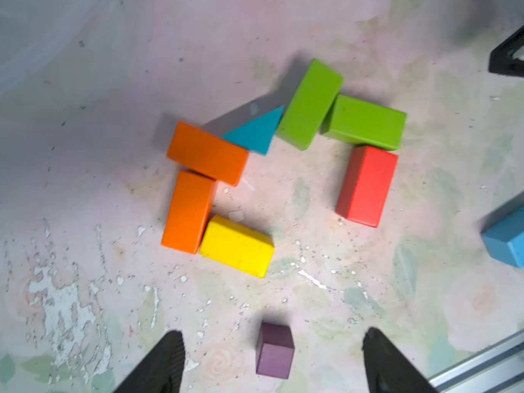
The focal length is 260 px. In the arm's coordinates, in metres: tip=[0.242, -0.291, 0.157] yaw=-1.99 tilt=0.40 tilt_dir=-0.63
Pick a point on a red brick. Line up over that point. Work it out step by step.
Red brick: at (366, 186)
Where the gripper would land: (261, 225)
Offset right in the image ≈ 0.085 m
Offset up in the image ≈ 0.036 m
Image right, in the arm's axes = (cos(yaw), sin(yaw)) = (cos(-1.99), sin(-1.99)) = (-0.407, -0.913)
Image up, in the arm's axes = (-sin(yaw), cos(yaw)) = (0.913, -0.407)
Move = offset right × image right + offset up × image up = 0.085 × (-0.407, -0.913) + 0.036 × (0.913, -0.407) = (-0.002, -0.092) m
Goal = tip + move = (0.242, -0.291) + (-0.002, -0.092) = (0.240, -0.383) m
Distance to move = √((-0.002)² + (-0.092)²) = 0.092 m
Lined up to begin with (within 0.02 m)? 0.092 ≥ 0.02, so no
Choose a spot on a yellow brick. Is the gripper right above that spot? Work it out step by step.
Yellow brick: at (235, 246)
Where the gripper would land: (261, 225)
Offset right in the image ≈ -0.022 m
Offset up in the image ≈ -0.009 m
Image right, in the arm's axes = (cos(yaw), sin(yaw)) = (cos(-1.99), sin(-1.99)) = (-0.407, -0.913)
Image up, in the arm's axes = (-sin(yaw), cos(yaw)) = (0.913, -0.407)
Move = offset right × image right + offset up × image up = -0.022 × (-0.407, -0.913) + (-0.009) × (0.913, -0.407) = (0.001, 0.024) m
Goal = tip + move = (0.242, -0.291) + (0.001, 0.024) = (0.243, -0.267) m
Distance to move = √(0.001² + 0.024²) = 0.024 m
Lined up (within 0.02 m)? 0.024 ≥ 0.02, so no
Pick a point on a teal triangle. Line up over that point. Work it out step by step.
Teal triangle: at (255, 133)
Where the gripper would land: (261, 225)
Offset right in the image ≈ -0.005 m
Offset up in the image ≈ 0.075 m
Image right, in the arm's axes = (cos(yaw), sin(yaw)) = (cos(-1.99), sin(-1.99)) = (-0.407, -0.913)
Image up, in the arm's axes = (-sin(yaw), cos(yaw)) = (0.913, -0.407)
Move = offset right × image right + offset up × image up = -0.005 × (-0.407, -0.913) + 0.075 × (0.913, -0.407) = (0.071, -0.026) m
Goal = tip + move = (0.242, -0.291) + (0.071, -0.026) = (0.313, -0.317) m
Distance to move = √(0.071² + (-0.026)²) = 0.076 m
Lined up to begin with (within 0.02 m)? 0.076 ≥ 0.02, so no
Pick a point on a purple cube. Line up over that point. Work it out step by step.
Purple cube: at (273, 351)
Where the gripper would land: (261, 225)
Offset right in the image ≈ 0.008 m
Offset up in the image ≈ -0.094 m
Image right, in the arm's axes = (cos(yaw), sin(yaw)) = (cos(-1.99), sin(-1.99)) = (-0.407, -0.913)
Image up, in the arm's axes = (-sin(yaw), cos(yaw)) = (0.913, -0.407)
Move = offset right × image right + offset up × image up = 0.008 × (-0.407, -0.913) + (-0.094) × (0.913, -0.407) = (-0.089, 0.031) m
Goal = tip + move = (0.242, -0.291) + (-0.089, 0.031) = (0.153, -0.260) m
Distance to move = √((-0.089)² + 0.031²) = 0.094 m
Lined up to begin with (within 0.02 m)? 0.094 ≥ 0.02, so no
